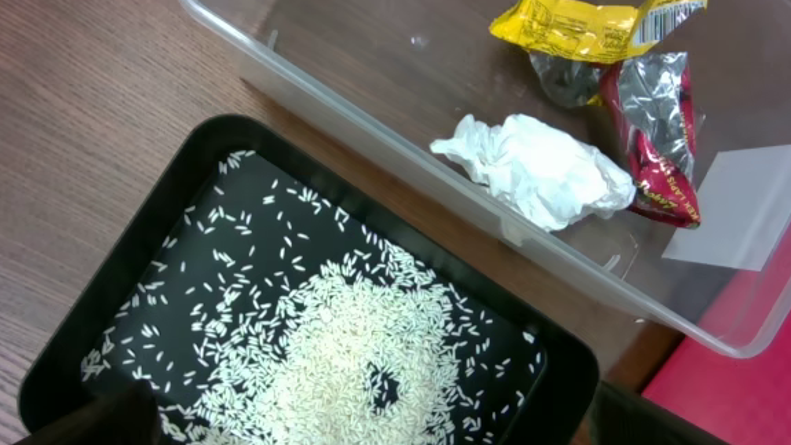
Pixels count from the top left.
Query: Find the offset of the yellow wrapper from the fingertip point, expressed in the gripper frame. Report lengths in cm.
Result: right 10.6 centimetres / up 7.2 centimetres / forward 21.0 centimetres
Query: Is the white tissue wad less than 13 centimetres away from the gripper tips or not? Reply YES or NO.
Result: NO
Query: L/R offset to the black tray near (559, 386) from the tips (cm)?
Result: right 11.8 centimetres
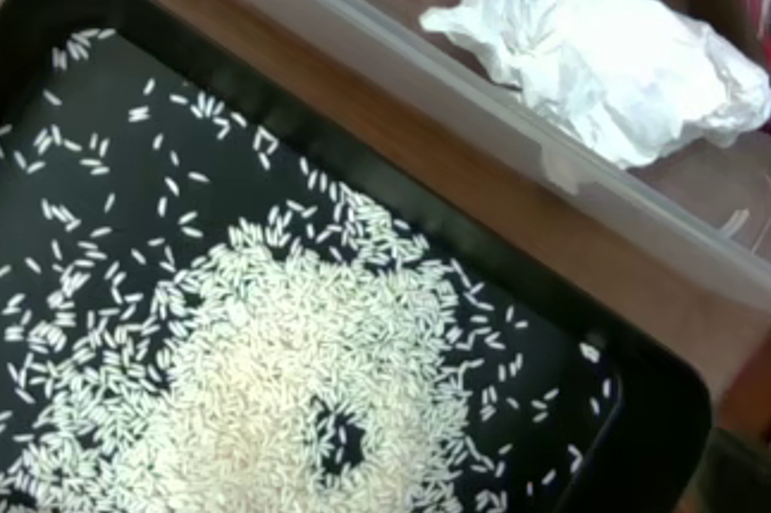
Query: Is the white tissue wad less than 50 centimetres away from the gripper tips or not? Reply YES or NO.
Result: YES
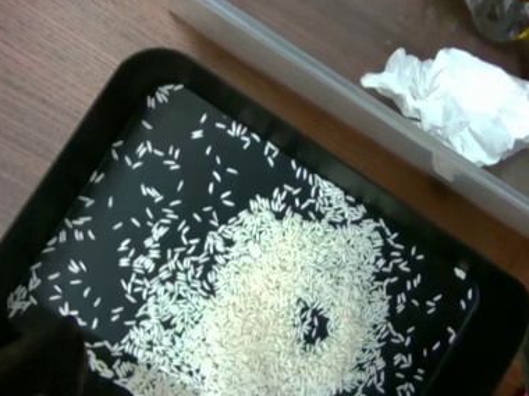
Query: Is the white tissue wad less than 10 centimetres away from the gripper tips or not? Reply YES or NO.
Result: NO
